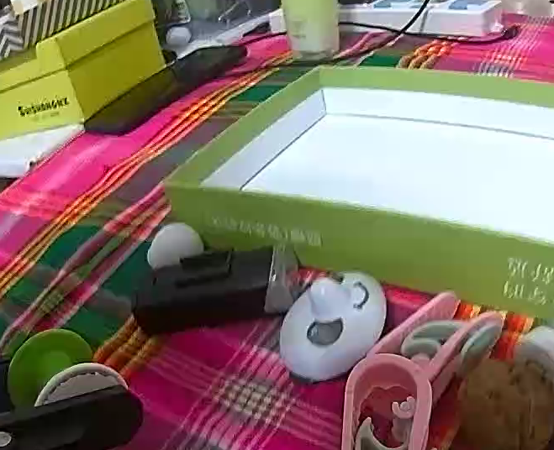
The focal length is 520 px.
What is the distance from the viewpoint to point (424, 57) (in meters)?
0.406

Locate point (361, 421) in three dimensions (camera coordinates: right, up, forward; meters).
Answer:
(0.020, -0.049, 0.120)

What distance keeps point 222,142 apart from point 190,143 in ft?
0.350

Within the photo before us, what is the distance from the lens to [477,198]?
227 mm

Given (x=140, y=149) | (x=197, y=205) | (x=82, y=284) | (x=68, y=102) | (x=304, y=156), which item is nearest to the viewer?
(x=197, y=205)

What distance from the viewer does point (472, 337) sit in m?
0.146

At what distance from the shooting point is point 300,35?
45.3cm

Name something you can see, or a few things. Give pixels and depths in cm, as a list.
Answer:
- yellow-green box (67, 75): 46.8 cm
- striped box (50, 20): 46.3 cm

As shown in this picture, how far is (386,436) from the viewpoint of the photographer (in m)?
0.114

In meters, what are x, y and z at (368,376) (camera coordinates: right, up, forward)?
(0.022, -0.037, 0.120)

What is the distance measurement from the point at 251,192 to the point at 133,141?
22.6 cm

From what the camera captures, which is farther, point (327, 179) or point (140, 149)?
point (140, 149)

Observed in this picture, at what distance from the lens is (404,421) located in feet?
0.360

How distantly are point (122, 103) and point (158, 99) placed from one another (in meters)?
0.050

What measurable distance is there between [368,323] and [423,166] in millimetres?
130

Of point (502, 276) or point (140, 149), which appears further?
point (140, 149)

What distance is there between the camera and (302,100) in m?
0.314

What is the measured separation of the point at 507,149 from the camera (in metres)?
0.259
